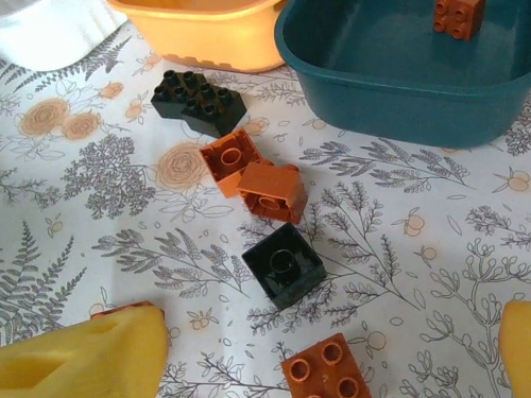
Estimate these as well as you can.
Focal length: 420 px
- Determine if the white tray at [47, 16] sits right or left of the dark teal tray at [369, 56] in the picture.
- left
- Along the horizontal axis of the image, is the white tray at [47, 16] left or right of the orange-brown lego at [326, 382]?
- left
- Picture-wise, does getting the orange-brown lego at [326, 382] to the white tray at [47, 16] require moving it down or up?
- up
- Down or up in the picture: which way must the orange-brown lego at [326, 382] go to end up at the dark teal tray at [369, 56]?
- up
